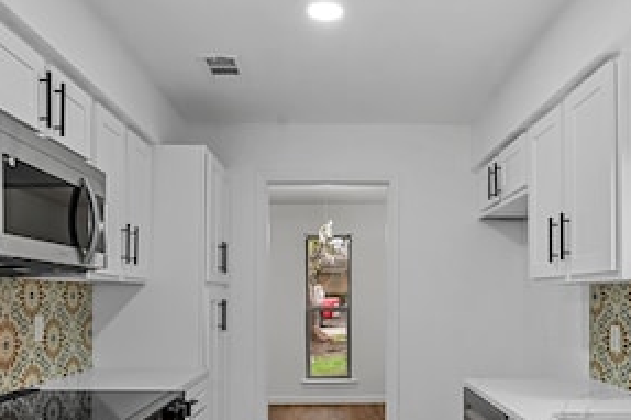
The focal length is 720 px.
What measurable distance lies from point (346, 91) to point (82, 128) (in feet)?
5.45

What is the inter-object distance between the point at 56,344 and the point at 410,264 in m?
2.32

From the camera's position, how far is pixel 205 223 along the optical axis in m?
4.01

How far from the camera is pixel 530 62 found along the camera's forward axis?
3422mm

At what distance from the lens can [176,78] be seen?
4002 mm

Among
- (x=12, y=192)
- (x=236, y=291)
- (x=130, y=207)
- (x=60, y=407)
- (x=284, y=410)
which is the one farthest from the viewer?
(x=284, y=410)

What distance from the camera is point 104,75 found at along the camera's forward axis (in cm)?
320

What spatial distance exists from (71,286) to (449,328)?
240 cm

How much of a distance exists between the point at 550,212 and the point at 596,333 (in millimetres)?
747

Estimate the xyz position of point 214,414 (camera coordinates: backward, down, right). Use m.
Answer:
(-4.05, 1.18, -0.58)

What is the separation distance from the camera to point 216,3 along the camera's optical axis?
9.92ft

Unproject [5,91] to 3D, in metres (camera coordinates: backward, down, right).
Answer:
(-2.27, -0.35, -0.93)

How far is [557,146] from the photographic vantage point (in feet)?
10.0

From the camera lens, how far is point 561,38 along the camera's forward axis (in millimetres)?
2967

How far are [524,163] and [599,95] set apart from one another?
959mm

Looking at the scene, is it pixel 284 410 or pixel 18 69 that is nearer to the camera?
pixel 18 69

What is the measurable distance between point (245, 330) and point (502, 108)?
6.94 feet

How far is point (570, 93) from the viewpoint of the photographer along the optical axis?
2964 mm

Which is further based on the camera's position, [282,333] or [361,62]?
[282,333]

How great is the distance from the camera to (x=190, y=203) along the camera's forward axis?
4006 mm

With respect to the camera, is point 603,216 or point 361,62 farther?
point 361,62

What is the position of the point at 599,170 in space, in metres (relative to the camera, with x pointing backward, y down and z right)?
(-2.63, -0.14, 1.04)

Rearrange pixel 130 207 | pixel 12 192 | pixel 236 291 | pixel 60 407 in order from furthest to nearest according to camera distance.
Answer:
pixel 236 291, pixel 130 207, pixel 60 407, pixel 12 192
